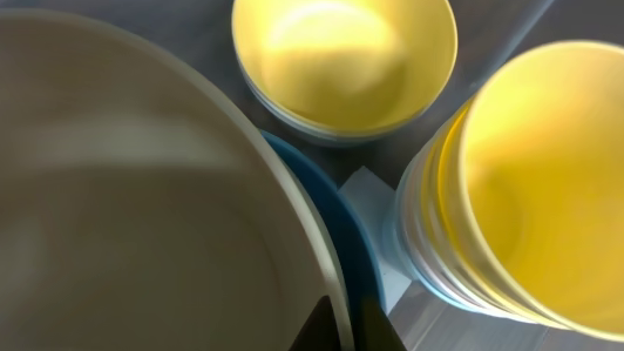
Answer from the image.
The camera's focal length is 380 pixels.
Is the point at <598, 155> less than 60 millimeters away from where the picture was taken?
Nope
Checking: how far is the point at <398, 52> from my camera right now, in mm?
Around 233 millimeters
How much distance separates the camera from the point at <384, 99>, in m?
Around 0.237 meters
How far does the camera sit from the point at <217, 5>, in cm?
Around 27.5 centimeters
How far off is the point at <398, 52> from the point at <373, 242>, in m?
Around 0.119 meters
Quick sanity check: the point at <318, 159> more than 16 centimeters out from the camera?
Yep
